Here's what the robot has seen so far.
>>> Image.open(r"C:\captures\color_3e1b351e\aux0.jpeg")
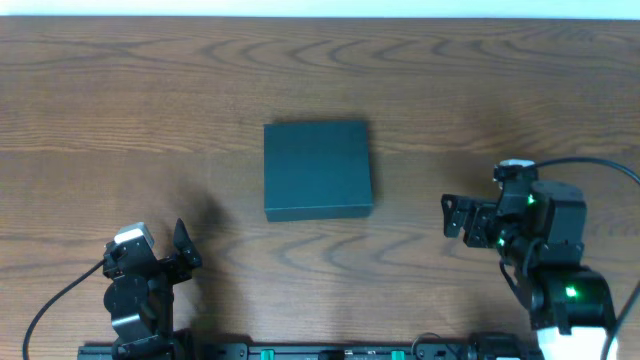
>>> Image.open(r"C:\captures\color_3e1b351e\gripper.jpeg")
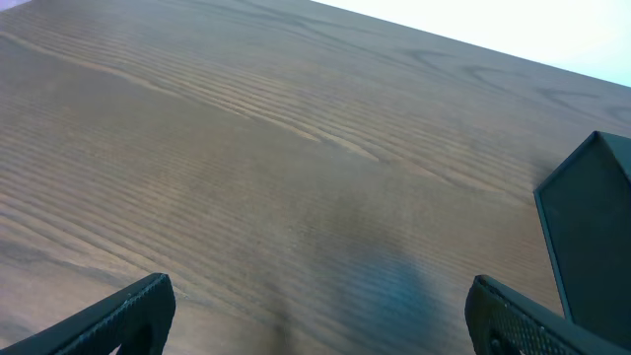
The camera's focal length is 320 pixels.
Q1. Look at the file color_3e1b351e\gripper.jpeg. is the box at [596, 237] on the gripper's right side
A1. yes

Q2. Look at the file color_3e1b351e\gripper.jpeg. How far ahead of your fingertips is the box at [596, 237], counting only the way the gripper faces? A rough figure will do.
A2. approximately 4 inches

